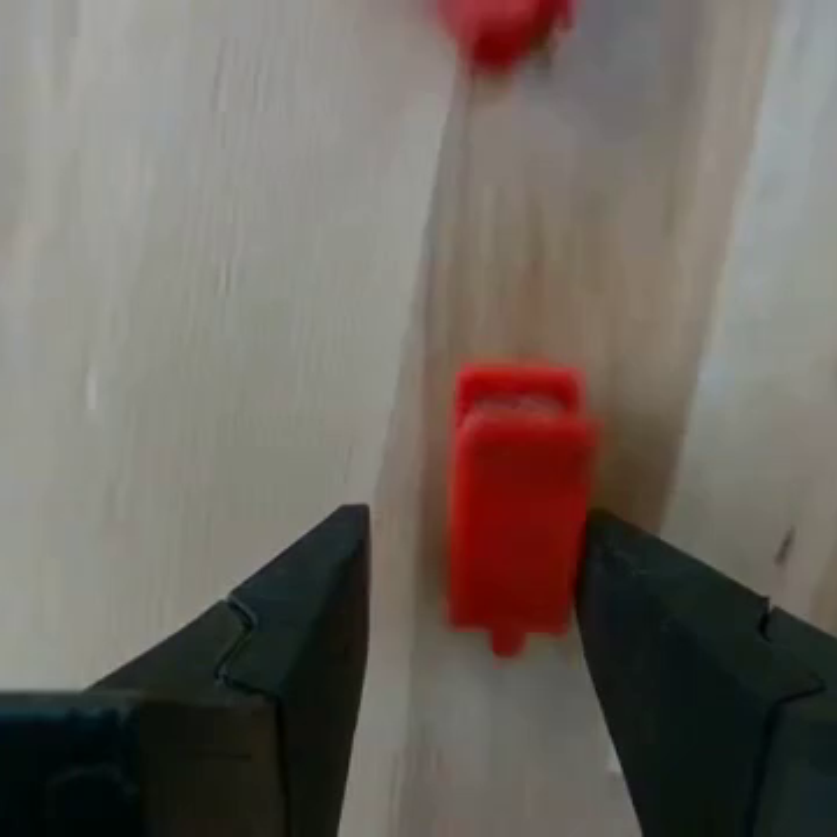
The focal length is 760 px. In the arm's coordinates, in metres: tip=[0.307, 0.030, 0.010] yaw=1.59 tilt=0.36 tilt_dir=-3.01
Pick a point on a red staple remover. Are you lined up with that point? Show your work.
Red staple remover: at (526, 433)
Where the gripper would land: (474, 557)
Gap right in the image ≈ 0.005 m
Gap up in the image ≈ 0.018 m
Image right, in the arm's axes = (cos(yaw), sin(yaw)) = (cos(1.59), sin(1.59)) = (-0.019, 1.000)
Image up, in the arm's axes = (-sin(yaw), cos(yaw)) = (-1.000, -0.019)
Move = gap right * image right + gap up * image up = 0.005 * (-0.019, 1.000) + 0.018 * (-1.000, -0.019) = (-0.018, 0.005) m
New position = tip + move = (0.307, 0.030) + (-0.018, 0.005) = (0.289, 0.035) m
Distance to move = sqrt((-0.018)^2 + 0.005^2) = 0.019 m
Lined up (within 0.02 m)? 0.019 < 0.02, so yes
